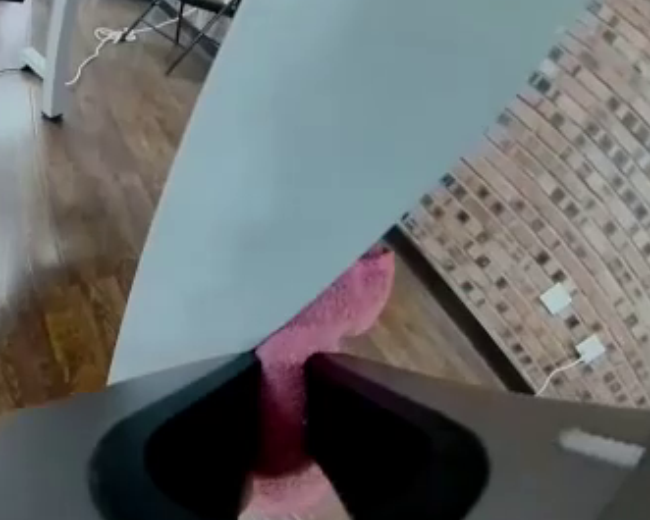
Q: Tell me how far it is between the surface at 513,134 and the cloth located at 328,318. No need to be exact.
A: around 46 inches
Q: Roughly how far is the surface at 533,326 from the surface at 97,232 in the actual scene? No need to be exact.
A: around 58 inches
Q: please estimate depth for the cloth located at 328,318
No need to be exact.
A: around 4 inches
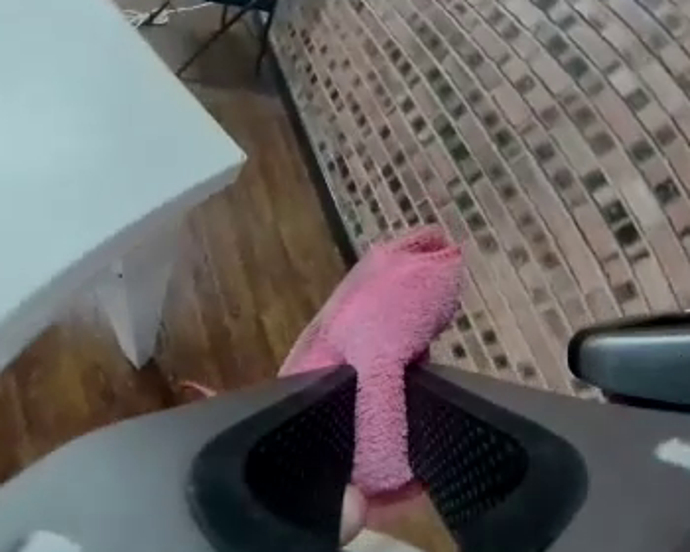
Q: Tell me how far it is between the surface at 182,438 and the surface at 97,231. No need to be exact.
A: around 4 inches
Q: Roughly how far is the cloth located at 399,318 from the surface at 160,97 in the actual scene? No need to be exact.
A: around 7 inches
Q: please estimate depth for the cloth located at 399,318
No need to be exact.
A: around 4 inches
